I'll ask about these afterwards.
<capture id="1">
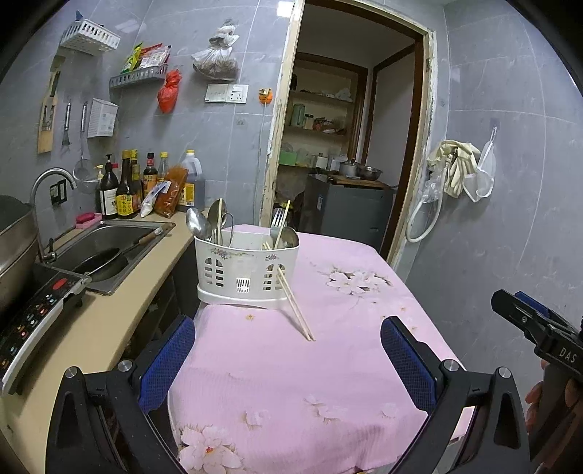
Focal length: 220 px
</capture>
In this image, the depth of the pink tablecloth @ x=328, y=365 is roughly twelve inches.
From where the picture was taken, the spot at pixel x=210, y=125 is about thirty-one inches away.
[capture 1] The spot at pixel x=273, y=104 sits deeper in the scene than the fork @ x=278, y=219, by thirteen inches.
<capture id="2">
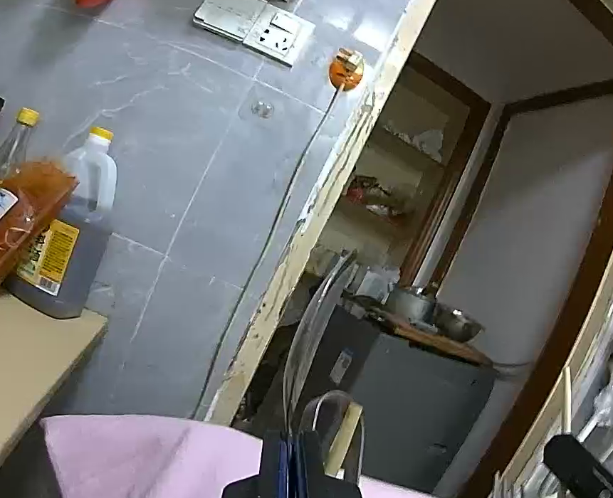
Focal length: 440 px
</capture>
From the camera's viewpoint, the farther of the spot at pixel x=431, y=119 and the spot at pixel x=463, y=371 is the spot at pixel x=431, y=119.
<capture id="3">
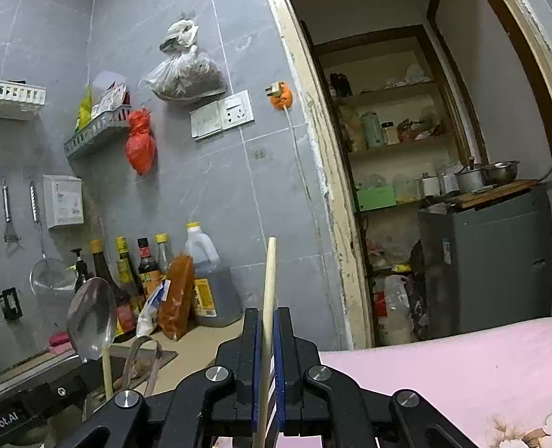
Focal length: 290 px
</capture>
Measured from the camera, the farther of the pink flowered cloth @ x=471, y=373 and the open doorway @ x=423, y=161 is the open doorway.
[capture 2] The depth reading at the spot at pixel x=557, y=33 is fifty-four inches.
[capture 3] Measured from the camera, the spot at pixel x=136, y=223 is thirty-two inches away.
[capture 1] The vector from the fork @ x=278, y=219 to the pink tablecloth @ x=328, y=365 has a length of eleven inches.
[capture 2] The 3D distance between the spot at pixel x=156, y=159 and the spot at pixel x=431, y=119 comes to seventy-three inches.
